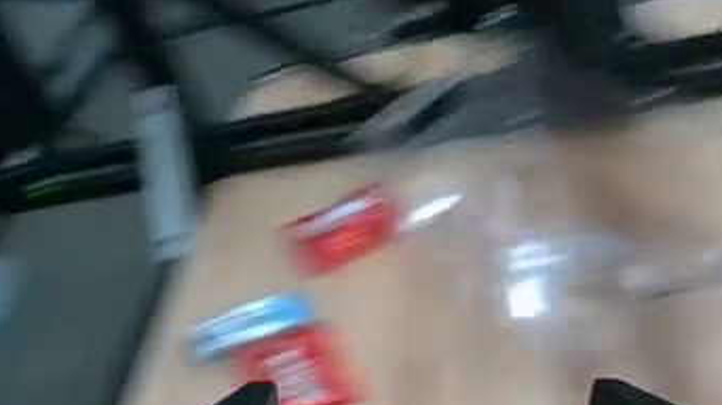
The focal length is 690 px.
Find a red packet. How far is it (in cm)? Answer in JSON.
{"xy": [349, 228], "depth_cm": 57.5}
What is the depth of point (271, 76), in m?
0.795
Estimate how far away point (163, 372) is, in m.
0.534
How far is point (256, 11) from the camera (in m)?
0.567
